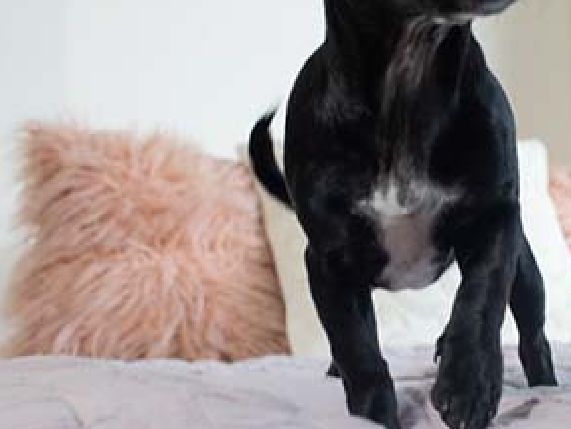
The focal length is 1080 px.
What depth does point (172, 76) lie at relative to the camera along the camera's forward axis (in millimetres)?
2116

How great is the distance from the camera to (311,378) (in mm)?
763

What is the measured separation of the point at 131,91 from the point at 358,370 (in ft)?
5.12

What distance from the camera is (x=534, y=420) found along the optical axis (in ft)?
1.98

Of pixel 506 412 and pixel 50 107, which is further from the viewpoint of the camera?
pixel 50 107

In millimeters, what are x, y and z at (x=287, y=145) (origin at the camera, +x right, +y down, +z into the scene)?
(1, -39, 623)

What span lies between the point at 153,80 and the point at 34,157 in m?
0.56

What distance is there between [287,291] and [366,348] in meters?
0.93

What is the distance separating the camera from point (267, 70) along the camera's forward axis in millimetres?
2143

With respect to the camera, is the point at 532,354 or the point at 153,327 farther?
the point at 153,327

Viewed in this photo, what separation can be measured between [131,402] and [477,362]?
187mm

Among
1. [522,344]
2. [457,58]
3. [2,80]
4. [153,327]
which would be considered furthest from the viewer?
[2,80]

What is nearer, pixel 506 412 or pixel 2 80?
pixel 506 412

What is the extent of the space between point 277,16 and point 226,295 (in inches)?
31.2

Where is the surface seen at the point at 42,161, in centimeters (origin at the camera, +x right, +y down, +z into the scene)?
(-35, -7, 158)

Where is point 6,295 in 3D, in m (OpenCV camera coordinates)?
(-0.40, 0.12, 1.58)

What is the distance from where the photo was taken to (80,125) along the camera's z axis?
1681 mm

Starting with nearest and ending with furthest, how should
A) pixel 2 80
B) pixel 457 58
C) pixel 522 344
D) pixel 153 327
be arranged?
pixel 457 58
pixel 522 344
pixel 153 327
pixel 2 80

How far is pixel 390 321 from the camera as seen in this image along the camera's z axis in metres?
1.45

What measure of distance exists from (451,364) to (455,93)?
0.48 feet

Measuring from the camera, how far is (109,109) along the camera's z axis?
2.08 metres

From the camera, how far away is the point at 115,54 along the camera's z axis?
6.87 ft

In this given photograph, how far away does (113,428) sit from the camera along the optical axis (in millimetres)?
548
